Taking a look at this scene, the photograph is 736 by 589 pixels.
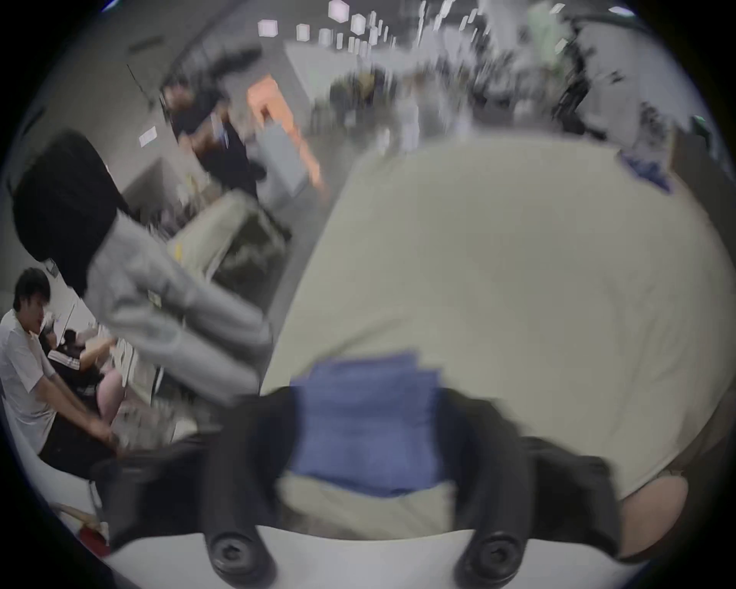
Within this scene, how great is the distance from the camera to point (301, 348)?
40.6 cm

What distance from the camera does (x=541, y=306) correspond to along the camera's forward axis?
0.28 metres

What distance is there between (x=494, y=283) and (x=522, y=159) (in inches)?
23.98

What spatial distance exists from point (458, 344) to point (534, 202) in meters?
0.44

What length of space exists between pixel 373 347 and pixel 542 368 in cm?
26.6

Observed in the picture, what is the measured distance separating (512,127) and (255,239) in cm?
335.9

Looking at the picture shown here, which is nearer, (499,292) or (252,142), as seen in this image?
(499,292)

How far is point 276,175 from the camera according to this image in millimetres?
1970

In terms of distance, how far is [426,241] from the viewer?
46.2 cm

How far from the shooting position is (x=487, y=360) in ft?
0.90

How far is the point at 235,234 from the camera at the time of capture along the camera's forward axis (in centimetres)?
108.7

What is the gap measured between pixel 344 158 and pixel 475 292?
318.2cm

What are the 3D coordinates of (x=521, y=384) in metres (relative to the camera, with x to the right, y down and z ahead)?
(0.209, 0.121, 0.232)

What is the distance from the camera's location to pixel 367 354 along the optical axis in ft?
1.15

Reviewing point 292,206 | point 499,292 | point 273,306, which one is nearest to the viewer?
point 499,292

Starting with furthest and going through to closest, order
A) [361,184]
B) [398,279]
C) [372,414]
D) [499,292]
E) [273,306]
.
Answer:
[273,306] > [361,184] > [398,279] > [499,292] > [372,414]

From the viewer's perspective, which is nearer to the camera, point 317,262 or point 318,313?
point 318,313

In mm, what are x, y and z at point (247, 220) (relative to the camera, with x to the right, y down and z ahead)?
(-745, -468, 1170)

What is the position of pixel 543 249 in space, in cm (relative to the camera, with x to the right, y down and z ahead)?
(35.1, -9.2, 33.7)

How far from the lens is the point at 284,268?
4.809 feet

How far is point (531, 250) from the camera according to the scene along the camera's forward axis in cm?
34.7

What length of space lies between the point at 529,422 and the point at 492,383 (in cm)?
7.8

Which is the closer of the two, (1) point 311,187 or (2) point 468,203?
(2) point 468,203
